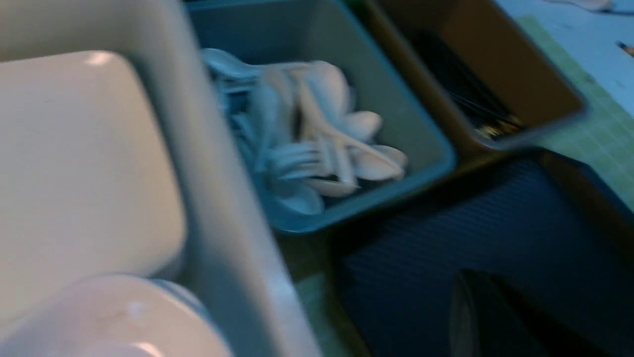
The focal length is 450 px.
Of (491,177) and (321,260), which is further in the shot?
(491,177)

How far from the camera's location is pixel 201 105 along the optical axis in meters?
0.35

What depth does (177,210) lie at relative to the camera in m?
0.36

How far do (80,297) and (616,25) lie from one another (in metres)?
1.12

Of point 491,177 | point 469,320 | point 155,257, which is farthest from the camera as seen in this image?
point 491,177

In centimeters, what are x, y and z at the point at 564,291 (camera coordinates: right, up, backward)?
(28.7, -12.5, -52.6)

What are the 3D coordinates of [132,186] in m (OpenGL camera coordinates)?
(-0.154, -0.002, -0.371)

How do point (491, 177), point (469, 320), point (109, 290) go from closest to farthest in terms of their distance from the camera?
point (469, 320)
point (109, 290)
point (491, 177)

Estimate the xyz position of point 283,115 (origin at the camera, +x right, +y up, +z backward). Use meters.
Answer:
(-0.040, 0.077, -0.503)

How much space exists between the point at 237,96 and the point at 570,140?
1.685 feet

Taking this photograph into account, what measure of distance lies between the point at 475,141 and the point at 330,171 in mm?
171

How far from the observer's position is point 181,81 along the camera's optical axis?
36.6 cm

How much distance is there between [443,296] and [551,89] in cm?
35.2

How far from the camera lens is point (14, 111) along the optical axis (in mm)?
369

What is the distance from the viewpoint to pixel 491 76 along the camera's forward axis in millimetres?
688

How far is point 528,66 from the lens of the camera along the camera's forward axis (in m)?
0.65

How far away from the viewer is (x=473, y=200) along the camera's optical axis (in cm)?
56.5

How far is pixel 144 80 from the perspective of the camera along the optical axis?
0.43 m

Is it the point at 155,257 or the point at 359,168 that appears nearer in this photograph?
the point at 155,257

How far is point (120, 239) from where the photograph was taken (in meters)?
0.35

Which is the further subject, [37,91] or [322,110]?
[322,110]

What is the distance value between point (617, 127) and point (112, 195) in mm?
774

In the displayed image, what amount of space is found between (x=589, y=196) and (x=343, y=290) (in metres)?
0.39
